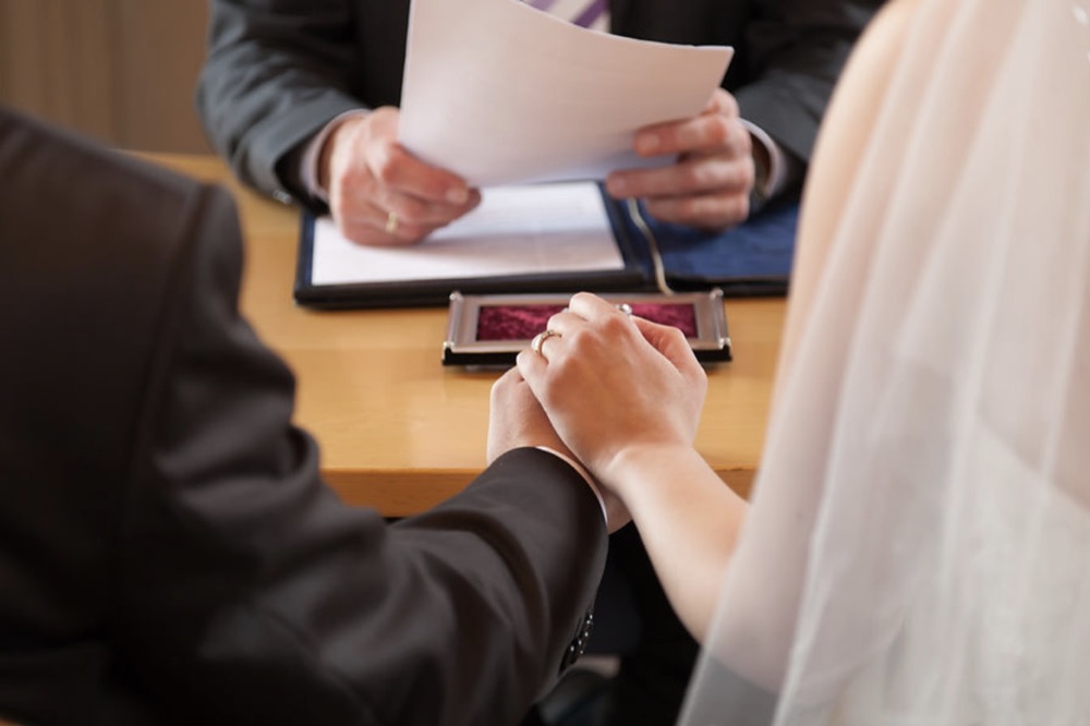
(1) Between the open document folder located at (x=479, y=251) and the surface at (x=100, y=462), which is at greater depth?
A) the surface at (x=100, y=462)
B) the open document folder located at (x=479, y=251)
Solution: B) the open document folder located at (x=479, y=251)
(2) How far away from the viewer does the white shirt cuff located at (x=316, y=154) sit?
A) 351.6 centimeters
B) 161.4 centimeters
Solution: B) 161.4 centimeters
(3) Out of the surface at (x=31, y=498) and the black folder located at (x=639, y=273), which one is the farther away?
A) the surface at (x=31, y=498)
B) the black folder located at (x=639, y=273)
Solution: B) the black folder located at (x=639, y=273)
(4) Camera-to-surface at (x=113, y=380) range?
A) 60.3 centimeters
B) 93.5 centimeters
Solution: B) 93.5 centimeters
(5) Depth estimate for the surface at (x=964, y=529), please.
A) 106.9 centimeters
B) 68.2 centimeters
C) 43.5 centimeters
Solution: A) 106.9 centimeters
